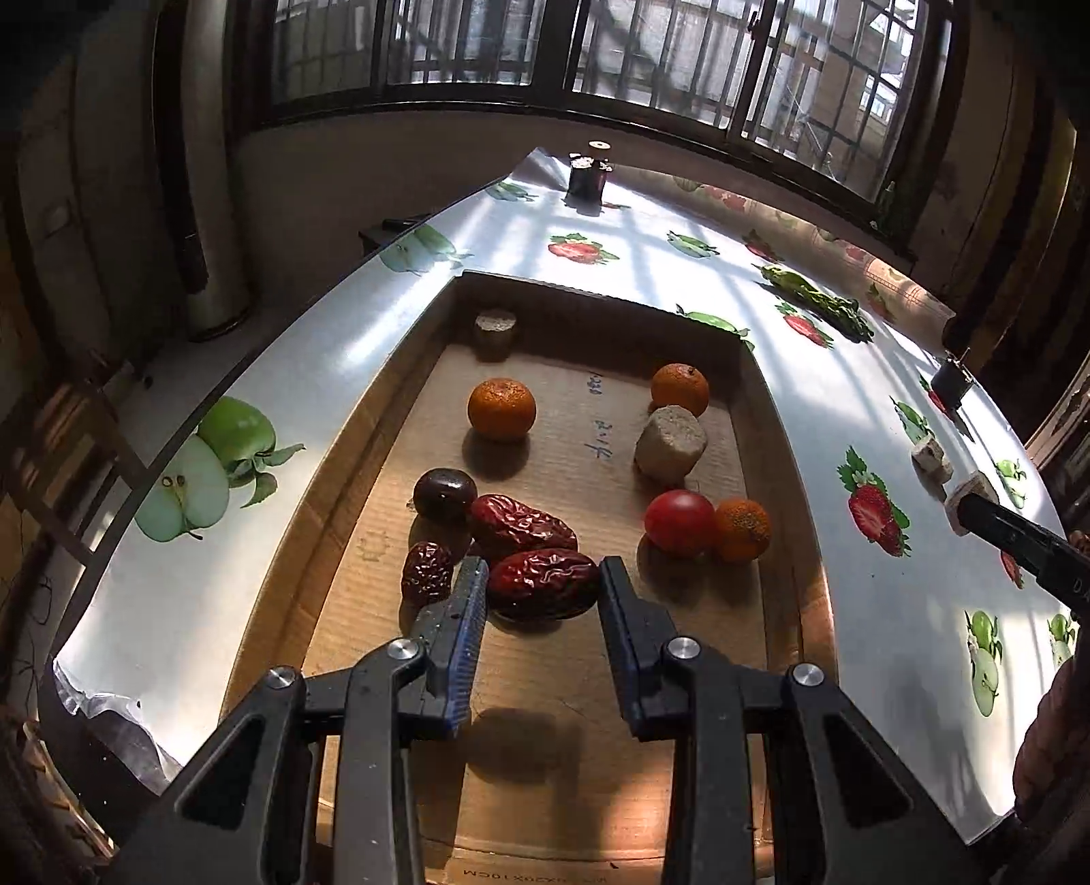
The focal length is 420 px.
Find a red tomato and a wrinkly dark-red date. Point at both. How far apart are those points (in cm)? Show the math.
Red tomato: pixel (679, 521), depth ~ 16.8 cm
Wrinkly dark-red date: pixel (429, 564), depth ~ 14.8 cm
Gap across the image ~ 10.0 cm
Depth gap = 16.8 - 14.8 = 2.0 cm
Total distance = sqrt(gap across the image**2 + depth gap**2) = sqrt(10.0**2 + 2.0**2) = 10.2 cm
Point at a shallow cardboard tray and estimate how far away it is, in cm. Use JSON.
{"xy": [546, 787], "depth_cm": 11.4}
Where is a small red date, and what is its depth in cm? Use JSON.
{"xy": [535, 585], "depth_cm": 10.8}
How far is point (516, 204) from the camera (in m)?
0.479
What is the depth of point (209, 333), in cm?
133.1
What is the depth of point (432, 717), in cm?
6.1
